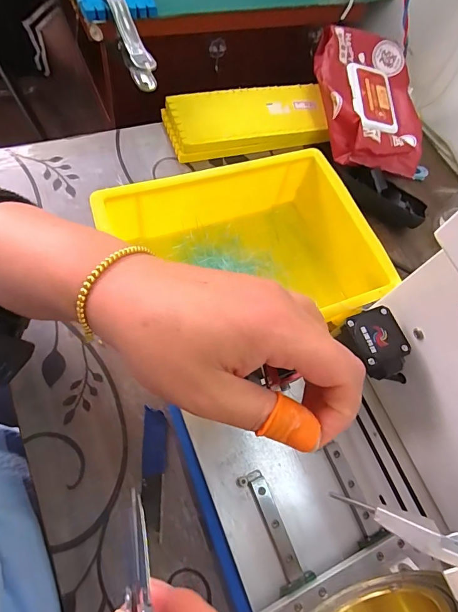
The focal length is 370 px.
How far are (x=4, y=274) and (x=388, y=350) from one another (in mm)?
251

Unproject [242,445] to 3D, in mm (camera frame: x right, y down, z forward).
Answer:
(11, 118, 315)

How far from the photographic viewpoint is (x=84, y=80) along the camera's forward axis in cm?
86.8

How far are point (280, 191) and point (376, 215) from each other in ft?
0.42

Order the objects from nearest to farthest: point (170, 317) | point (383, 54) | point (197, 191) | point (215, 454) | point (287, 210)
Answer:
point (170, 317) < point (215, 454) < point (197, 191) < point (287, 210) < point (383, 54)

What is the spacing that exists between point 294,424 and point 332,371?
0.03 meters

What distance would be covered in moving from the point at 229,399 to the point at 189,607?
0.288ft

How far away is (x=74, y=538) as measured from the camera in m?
0.28

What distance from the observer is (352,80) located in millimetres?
477

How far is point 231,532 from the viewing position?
0.29 m

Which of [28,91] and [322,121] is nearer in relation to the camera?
[322,121]

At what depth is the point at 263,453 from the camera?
0.31 metres

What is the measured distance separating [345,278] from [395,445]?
17.3 cm

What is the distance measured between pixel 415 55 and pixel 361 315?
0.48 metres

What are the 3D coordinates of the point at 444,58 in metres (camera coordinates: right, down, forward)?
(0.300, -0.343, 0.524)

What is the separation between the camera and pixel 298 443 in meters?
0.18

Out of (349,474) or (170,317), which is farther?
(349,474)

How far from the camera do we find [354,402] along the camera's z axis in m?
0.17

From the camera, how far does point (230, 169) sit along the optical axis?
36.9cm

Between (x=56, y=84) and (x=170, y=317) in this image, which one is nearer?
(x=170, y=317)

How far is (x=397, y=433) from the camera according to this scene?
12.64 inches

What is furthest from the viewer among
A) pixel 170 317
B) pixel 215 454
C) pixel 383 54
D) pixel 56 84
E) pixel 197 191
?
pixel 56 84

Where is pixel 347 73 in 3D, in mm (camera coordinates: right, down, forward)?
(149, -293, 477)
